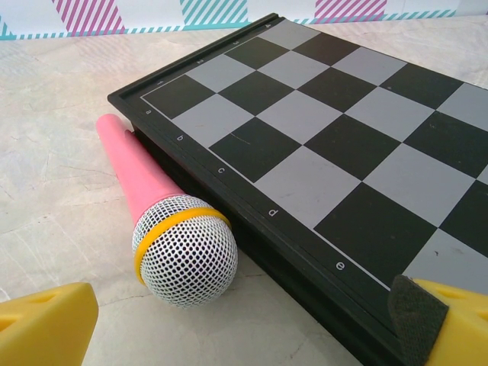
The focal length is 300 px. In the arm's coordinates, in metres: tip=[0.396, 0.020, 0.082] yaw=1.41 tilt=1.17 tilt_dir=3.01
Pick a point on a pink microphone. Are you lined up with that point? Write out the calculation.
Pink microphone: at (183, 252)
Going straight down, the gripper lands at: (255, 349)
Offset right in the picture ≈ -0.028 m
Offset up in the picture ≈ 0.029 m
Picture right, in the arm's axes = (cos(yaw), sin(yaw)) = (cos(1.41), sin(1.41)) = (0.160, 0.987)
Picture up, in the arm's axes = (-sin(yaw), cos(yaw)) = (-0.987, 0.160)
Move = offset right × picture right + offset up × picture up = -0.028 × (0.160, 0.987) + 0.029 × (-0.987, 0.160) = (-0.033, -0.023) m
Target = tip + move = (0.396, 0.020) + (-0.033, -0.023) = (0.363, -0.003) m
Distance to move = √((-0.033)² + (-0.023)²) = 0.040 m
Lined up (within 0.02 m)? 0.040 ≥ 0.02, so no
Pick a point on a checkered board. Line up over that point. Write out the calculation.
Checkered board: at (321, 114)
Going straight down, the gripper lands at: (255, 349)
Offset right in the picture ≈ 0.049 m
Offset up in the picture ≈ 0.124 m
Picture right, in the arm's axes = (cos(yaw), sin(yaw)) = (cos(1.41), sin(1.41)) = (0.160, 0.987)
Picture up, in the arm's axes = (-sin(yaw), cos(yaw)) = (-0.987, 0.160)
Move = offset right × picture right + offset up × picture up = 0.049 × (0.160, 0.987) + 0.124 × (-0.987, 0.160) = (-0.115, 0.068) m
Target = tip + move = (0.396, 0.020) + (-0.115, 0.068) = (0.281, 0.088) m
Distance to move = √((-0.115)² + 0.068²) = 0.134 m
Lined up already (within 0.02 m)? 0.134 ≥ 0.02, so no
